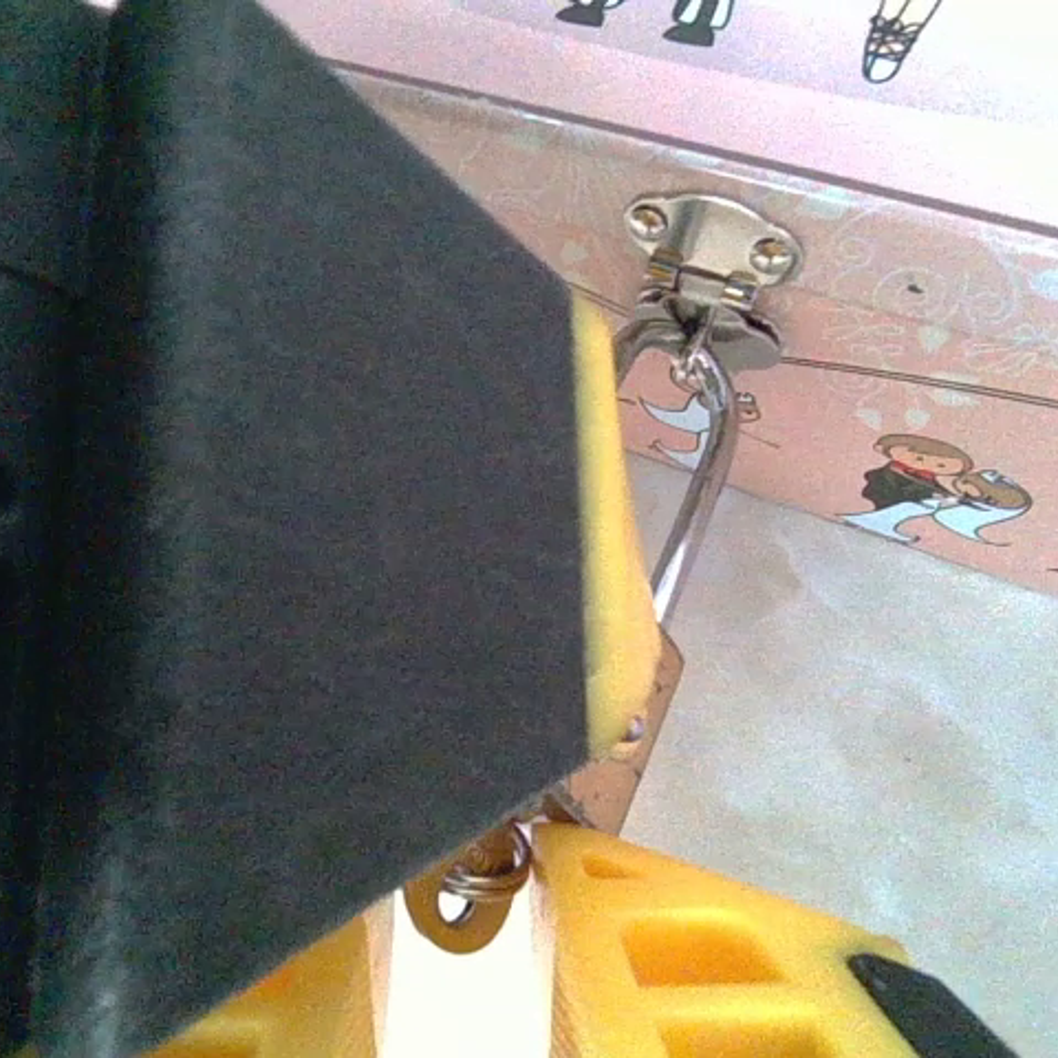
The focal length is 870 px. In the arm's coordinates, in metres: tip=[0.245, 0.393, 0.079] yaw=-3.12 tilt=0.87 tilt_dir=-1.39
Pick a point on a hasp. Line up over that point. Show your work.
Hasp: pixel (706, 247)
Going straight down, the gripper lands at: (464, 865)
Error right in the picture ≈ 0.033 m
Error up in the picture ≈ 0.072 m
Picture right, in the arm's axes = (cos(yaw), sin(yaw)) = (cos(-3.12), sin(-3.12)) = (-1.000, -0.022)
Picture up, in the arm's axes = (-sin(yaw), cos(yaw)) = (0.022, -1.000)
Move = error right * picture right + error up * picture up = 0.033 * (-1.000, -0.022) + 0.072 * (0.022, -1.000) = (-0.031, -0.073) m
Target = tip + move = (0.245, 0.393) + (-0.031, -0.073) = (0.214, 0.320) m
Distance to move = sqrt((-0.031)^2 + (-0.073)^2) = 0.079 m
Already lined up (within 0.02 m)? 0.079 >= 0.02, so no
